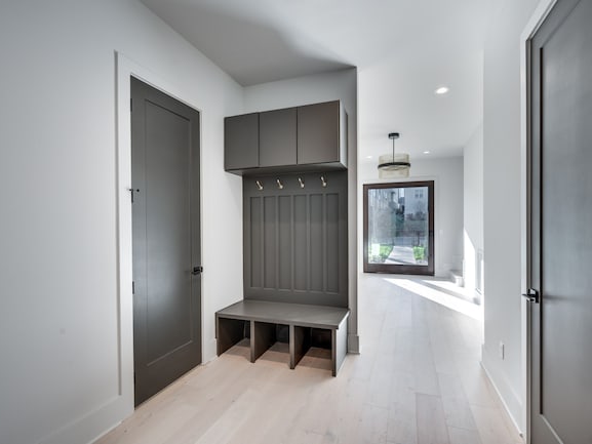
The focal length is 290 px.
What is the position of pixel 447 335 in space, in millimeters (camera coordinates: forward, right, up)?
(3271, 1770, -1322)

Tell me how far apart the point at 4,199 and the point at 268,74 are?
2499 mm

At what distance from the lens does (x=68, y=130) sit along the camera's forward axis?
1.66 m

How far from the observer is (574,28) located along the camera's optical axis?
1192 millimetres

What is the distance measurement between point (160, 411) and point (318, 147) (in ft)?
7.90

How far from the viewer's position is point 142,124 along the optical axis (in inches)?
83.8

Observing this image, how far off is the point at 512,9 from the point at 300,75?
6.16 feet

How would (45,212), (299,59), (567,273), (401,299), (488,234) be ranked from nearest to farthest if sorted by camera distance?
1. (567,273)
2. (45,212)
3. (488,234)
4. (299,59)
5. (401,299)

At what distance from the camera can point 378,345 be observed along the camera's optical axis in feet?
10.1

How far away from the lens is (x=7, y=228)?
1.42m

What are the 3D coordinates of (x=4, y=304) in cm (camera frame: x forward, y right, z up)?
(140, -138, -39)

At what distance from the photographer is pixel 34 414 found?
1.50 m

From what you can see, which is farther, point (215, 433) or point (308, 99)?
point (308, 99)

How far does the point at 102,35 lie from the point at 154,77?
40 centimetres

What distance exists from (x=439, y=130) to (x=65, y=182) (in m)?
5.22

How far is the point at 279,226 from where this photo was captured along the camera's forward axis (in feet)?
10.6

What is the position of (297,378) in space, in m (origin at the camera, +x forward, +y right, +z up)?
(2.44, 0.01, -1.34)

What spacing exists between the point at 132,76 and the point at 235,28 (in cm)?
92

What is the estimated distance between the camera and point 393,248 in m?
7.33

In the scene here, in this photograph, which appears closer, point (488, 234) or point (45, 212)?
point (45, 212)

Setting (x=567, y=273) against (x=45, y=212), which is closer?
(x=567, y=273)

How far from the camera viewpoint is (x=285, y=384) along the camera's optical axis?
2.37m

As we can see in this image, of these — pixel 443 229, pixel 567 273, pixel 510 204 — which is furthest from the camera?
pixel 443 229
